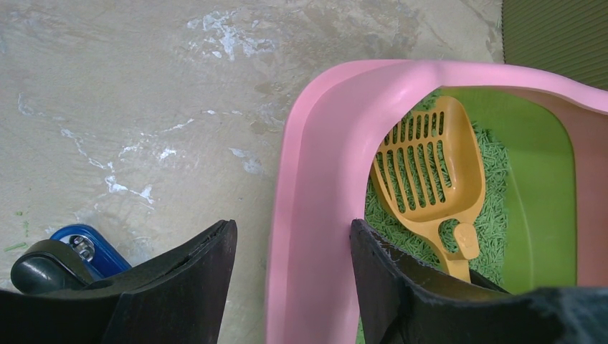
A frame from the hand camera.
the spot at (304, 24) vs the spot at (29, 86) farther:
the spot at (304, 24)
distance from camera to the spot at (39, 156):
23.8 centimetres
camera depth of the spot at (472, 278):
24.5 centimetres
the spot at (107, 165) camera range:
25.0 centimetres
